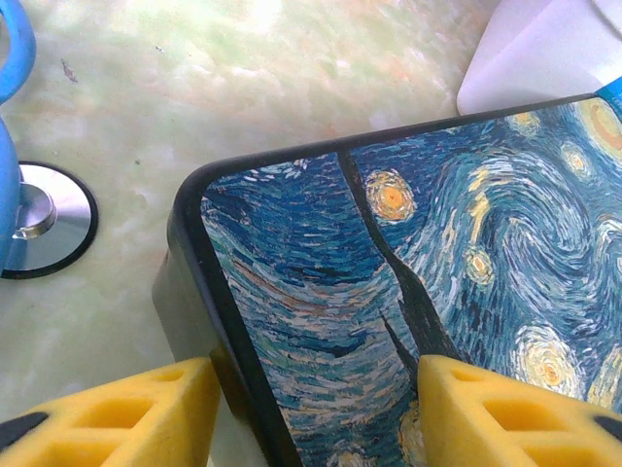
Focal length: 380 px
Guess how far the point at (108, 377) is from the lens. 5.4 inches
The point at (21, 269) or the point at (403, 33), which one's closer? The point at (21, 269)
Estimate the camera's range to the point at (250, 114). 8.0 inches
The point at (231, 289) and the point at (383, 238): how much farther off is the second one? 0.8 inches
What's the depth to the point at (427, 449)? 3.4 inches
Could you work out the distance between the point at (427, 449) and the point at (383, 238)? 2.0 inches
